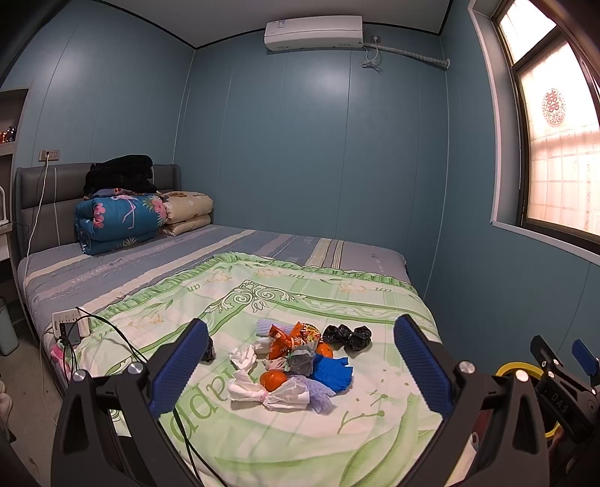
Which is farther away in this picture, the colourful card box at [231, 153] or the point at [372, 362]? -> This photo doesn't show any colourful card box.
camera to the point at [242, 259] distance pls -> Roughly 1112 mm.
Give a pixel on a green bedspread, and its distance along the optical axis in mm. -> [285, 442], 268 mm
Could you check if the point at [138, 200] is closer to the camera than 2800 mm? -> yes
